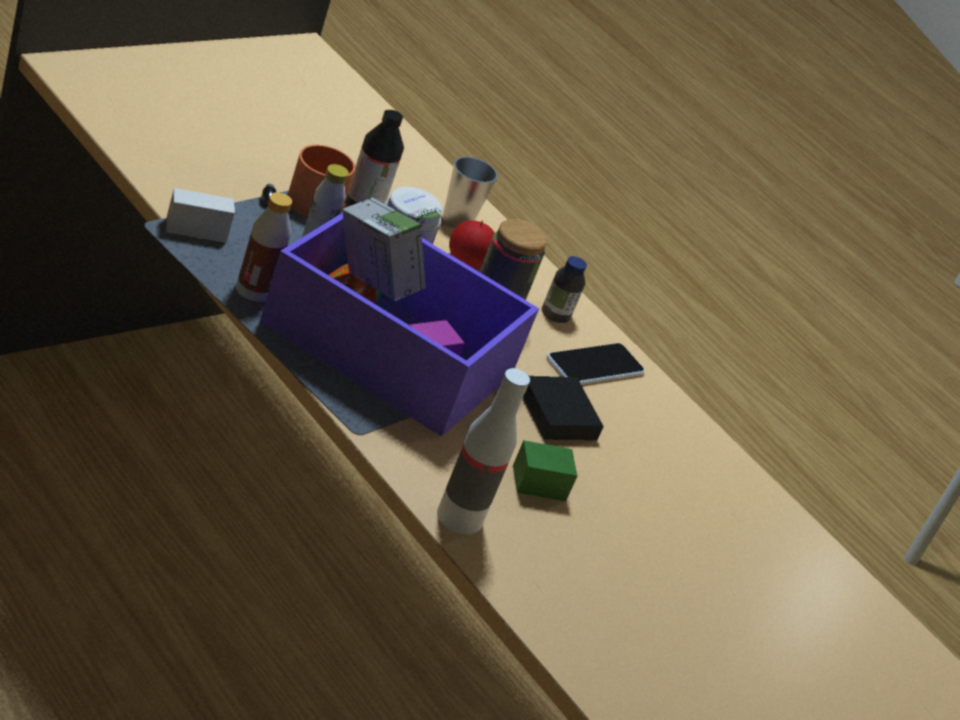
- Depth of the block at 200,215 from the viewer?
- About 253 cm
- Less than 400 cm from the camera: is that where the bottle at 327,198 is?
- Yes
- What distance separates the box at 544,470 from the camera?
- About 231 cm
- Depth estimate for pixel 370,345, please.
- About 237 cm
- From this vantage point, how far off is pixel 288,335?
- About 243 cm
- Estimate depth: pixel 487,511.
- About 223 cm
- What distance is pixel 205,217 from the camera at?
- About 254 cm
